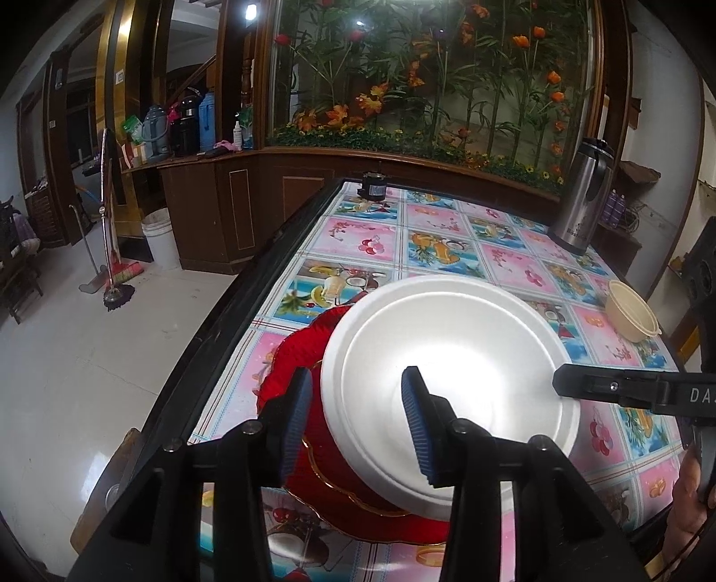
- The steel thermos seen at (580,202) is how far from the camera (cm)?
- 48.2 cm
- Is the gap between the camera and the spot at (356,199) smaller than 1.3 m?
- Yep
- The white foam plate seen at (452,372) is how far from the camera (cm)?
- 16.6 cm
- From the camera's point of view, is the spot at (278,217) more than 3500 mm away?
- Nope
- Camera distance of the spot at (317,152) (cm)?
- 121.7 cm
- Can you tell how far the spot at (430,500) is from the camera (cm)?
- 8.3 cm
